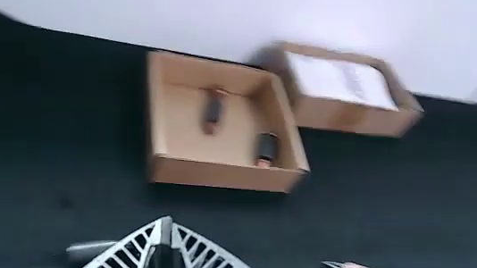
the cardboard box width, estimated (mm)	175
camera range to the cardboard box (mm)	405
